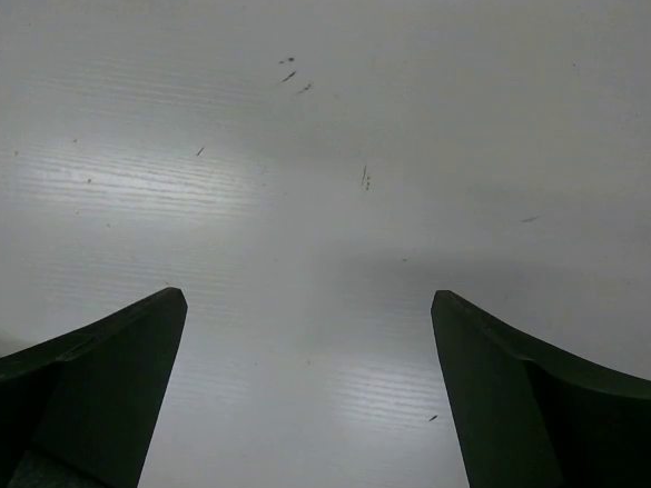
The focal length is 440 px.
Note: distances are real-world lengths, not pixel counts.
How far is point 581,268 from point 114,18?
370 millimetres

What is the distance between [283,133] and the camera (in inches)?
11.84

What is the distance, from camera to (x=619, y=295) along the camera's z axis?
31.4 cm

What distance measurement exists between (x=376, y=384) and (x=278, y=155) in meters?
0.179

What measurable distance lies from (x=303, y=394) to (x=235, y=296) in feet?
0.286

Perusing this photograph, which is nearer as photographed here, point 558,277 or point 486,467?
point 486,467

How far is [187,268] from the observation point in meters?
0.309

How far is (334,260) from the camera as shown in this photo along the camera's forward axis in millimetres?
310

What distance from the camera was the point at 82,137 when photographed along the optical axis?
300mm

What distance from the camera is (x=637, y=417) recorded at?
2.08 inches

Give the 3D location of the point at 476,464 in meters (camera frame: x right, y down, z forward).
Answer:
(0.038, 0.055, 0.108)

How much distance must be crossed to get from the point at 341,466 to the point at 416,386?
0.272ft

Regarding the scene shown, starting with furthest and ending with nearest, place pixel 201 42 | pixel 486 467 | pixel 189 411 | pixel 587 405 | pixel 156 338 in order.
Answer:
pixel 189 411 > pixel 201 42 > pixel 156 338 > pixel 486 467 > pixel 587 405

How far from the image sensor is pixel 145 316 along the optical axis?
119 mm

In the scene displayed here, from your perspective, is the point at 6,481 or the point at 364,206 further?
the point at 364,206

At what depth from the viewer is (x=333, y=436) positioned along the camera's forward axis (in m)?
0.322

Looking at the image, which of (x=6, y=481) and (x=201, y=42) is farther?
(x=201, y=42)

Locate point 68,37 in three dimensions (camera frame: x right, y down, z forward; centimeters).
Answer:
(-17.5, -14.1, 29.3)

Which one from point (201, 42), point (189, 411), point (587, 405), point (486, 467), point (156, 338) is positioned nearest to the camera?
point (587, 405)

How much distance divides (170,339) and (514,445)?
10.2cm

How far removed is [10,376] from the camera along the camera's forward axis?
0.075 meters

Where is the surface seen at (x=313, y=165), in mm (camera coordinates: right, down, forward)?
(-9, -55, 303)

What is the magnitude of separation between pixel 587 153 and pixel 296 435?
29.0 cm
